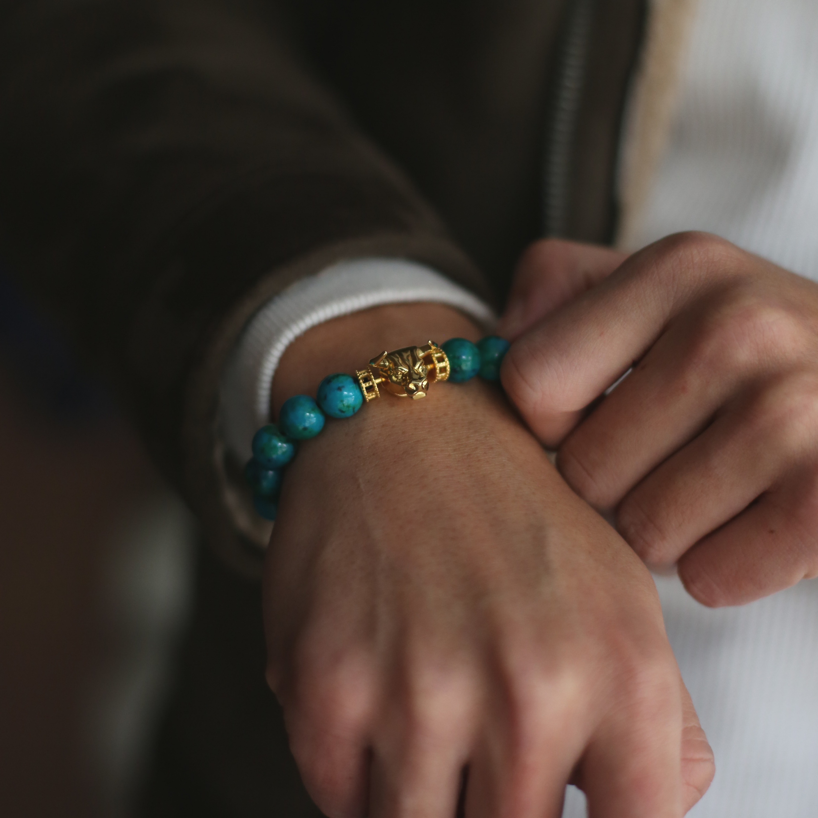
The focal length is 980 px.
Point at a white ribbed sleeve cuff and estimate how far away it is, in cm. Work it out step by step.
Pixel: (312, 312)
Edges: (221, 391), (424, 266)
Span in the image = √((424 - 221)² + (391 - 266)²) = 238 px
Real span ≈ 6.4 cm
Depth = focal length · real span / span in the image = 980 · 6.4 / 238 = 26.4 cm
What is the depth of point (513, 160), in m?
0.340
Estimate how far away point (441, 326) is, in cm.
26.3
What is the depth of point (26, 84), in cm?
31.2
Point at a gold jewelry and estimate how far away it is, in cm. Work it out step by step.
Pixel: (404, 372)
Edges: (359, 384), (448, 360)
Span in the image = √((448 - 359)² + (384 - 360)²) = 92 px
Real span ≈ 2.3 cm
Depth = focal length · real span / span in the image = 980 · 2.3 / 92 = 24.5 cm
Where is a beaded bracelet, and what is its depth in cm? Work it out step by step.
Pixel: (360, 392)
Edges: (244, 468), (495, 335)
Span in the image = √((495 - 244)² + (468 - 335)²) = 284 px
Real span ≈ 7.0 cm
Depth = focal length · real span / span in the image = 980 · 7.0 / 284 = 24.2 cm
